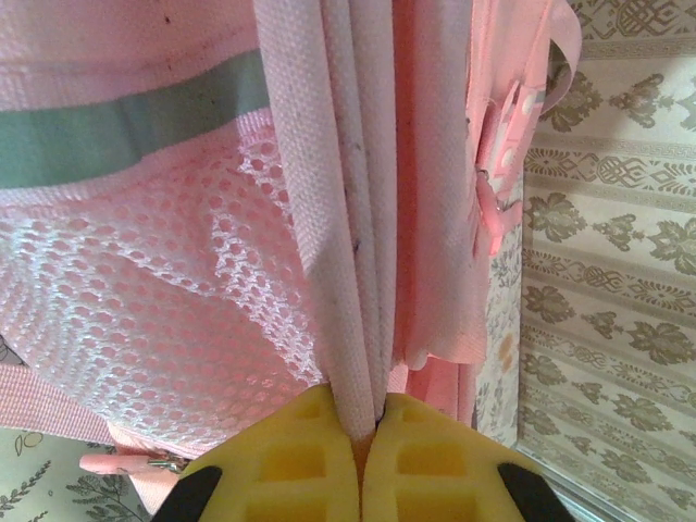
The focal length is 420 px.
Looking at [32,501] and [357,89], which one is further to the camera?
[32,501]

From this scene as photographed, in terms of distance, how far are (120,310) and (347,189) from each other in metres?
0.062

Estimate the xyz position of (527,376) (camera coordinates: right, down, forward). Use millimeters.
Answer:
(294, 192, 704)

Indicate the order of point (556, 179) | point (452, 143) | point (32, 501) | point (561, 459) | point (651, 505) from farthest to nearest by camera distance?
point (561, 459)
point (651, 505)
point (556, 179)
point (32, 501)
point (452, 143)

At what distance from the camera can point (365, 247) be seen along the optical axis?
73mm

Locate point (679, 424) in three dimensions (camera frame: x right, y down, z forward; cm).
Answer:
(42.6, 21.2, 54.6)

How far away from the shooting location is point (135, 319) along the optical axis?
3.80 inches

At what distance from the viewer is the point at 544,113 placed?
0.451 metres

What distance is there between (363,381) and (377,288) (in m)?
0.017

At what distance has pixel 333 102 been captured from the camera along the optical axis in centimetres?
6.5

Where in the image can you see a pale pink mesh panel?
(164, 295)

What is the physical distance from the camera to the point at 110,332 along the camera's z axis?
9.6cm

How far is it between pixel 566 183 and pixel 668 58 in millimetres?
149

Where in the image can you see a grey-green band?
(110, 135)

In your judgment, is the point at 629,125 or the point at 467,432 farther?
the point at 629,125

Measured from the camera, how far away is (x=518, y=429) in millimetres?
793

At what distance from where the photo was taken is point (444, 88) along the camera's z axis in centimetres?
8.9

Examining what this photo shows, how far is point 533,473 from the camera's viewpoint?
0.060m

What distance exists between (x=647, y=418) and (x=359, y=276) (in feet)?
2.230
